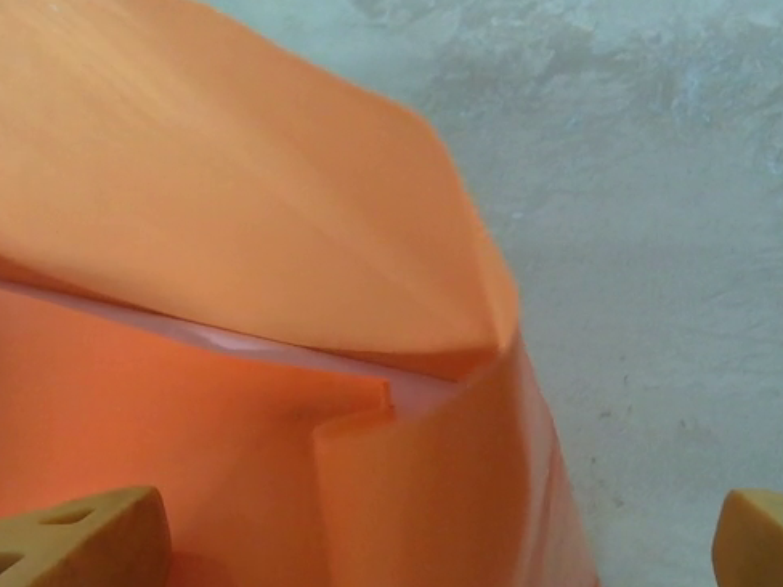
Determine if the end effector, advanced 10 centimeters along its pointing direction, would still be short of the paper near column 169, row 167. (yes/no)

no

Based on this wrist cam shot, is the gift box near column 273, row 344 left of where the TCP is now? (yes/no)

yes

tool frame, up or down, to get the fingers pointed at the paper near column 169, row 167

You'd move up.

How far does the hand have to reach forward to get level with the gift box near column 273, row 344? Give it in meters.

About 0.028 meters along the axis.

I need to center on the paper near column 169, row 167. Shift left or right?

The answer is left.

